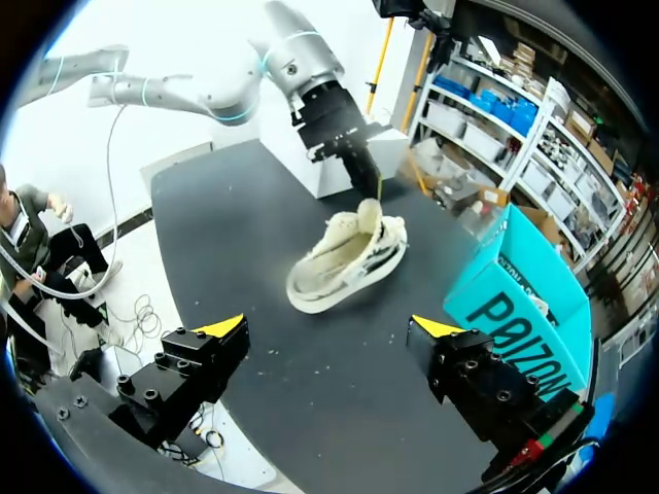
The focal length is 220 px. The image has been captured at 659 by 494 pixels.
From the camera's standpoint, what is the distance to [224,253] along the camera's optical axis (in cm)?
37.1

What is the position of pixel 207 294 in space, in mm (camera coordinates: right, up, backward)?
(-204, -84, -314)

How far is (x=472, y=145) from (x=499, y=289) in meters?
2.032

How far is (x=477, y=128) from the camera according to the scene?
1446mm

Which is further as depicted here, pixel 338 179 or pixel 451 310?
pixel 338 179

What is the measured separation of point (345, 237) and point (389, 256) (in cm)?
9.7

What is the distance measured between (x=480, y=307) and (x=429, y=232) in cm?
25.1

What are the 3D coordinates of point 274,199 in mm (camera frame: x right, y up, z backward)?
(-129, 105, -487)

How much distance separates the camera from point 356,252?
345 millimetres

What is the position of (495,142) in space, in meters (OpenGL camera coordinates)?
(1.484, 0.912, -1.368)

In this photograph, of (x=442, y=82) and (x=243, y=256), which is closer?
(x=243, y=256)

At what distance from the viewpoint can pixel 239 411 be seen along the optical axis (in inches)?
8.34

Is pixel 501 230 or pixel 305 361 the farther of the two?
pixel 501 230

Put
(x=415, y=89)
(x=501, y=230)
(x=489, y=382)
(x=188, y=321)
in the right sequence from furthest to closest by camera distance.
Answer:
(x=415, y=89) → (x=501, y=230) → (x=188, y=321) → (x=489, y=382)

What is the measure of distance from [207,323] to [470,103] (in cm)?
238.0

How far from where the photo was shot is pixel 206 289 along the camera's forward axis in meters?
0.319

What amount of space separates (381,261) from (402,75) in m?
2.173

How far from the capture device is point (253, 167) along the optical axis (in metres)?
0.565

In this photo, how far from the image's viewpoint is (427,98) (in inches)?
70.50

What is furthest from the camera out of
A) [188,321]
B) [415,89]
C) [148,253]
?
[415,89]

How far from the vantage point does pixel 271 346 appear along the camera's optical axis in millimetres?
284

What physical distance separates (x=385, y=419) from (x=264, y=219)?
43.0cm

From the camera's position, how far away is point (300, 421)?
0.718 feet
